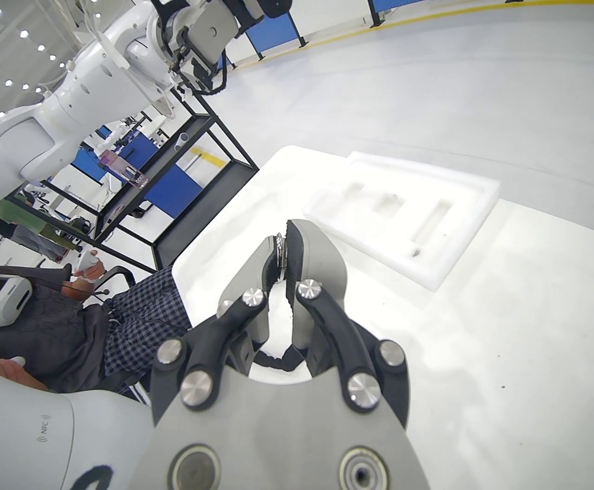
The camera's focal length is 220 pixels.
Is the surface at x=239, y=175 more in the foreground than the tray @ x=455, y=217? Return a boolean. false
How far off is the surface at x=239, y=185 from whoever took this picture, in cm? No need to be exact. Somewhere near 125 centimetres.
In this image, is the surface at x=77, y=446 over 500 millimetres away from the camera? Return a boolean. false
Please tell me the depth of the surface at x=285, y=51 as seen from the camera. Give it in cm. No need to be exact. Estimated at 367 centimetres.
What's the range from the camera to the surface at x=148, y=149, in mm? 1688 millimetres.
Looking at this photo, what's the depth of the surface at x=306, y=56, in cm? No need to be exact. The surface at x=306, y=56 sits about 300 centimetres away.
